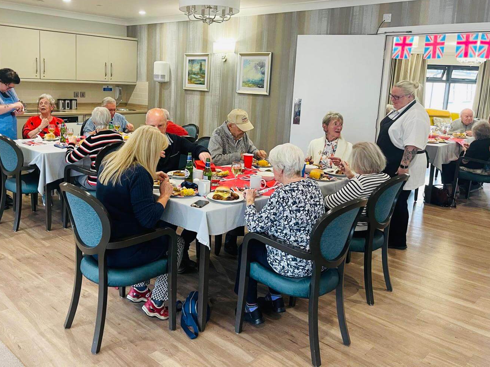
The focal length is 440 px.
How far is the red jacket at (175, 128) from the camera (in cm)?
431.2
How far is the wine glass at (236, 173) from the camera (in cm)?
345.5
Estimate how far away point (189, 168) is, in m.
3.090
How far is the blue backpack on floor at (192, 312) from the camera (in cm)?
266.8
